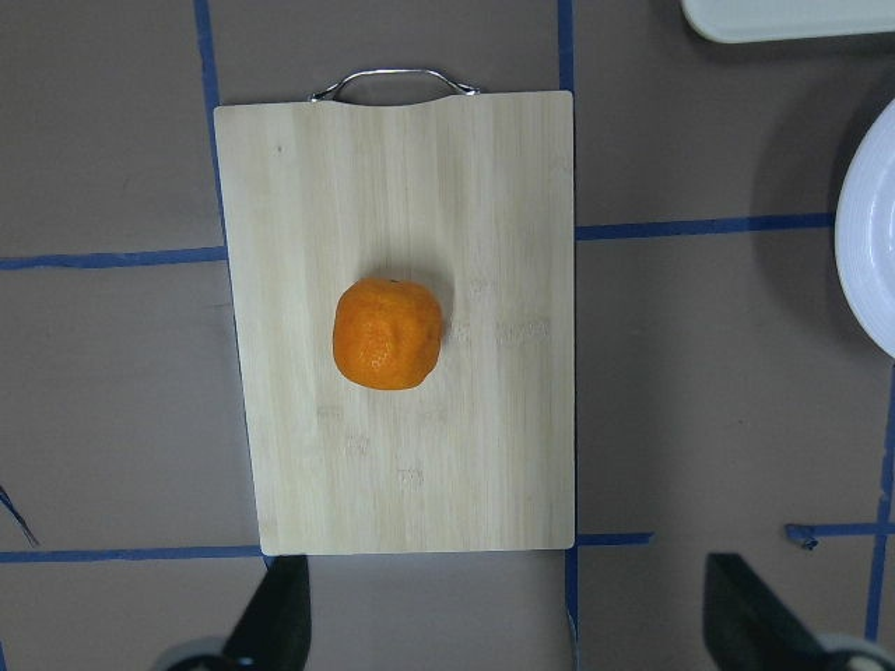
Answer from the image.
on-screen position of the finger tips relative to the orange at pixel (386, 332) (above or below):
below
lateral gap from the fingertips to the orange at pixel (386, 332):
left by 2.1 in
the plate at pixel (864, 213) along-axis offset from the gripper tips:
10.7 in
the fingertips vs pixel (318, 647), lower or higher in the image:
higher
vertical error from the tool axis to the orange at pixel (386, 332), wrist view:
up by 1.4 in
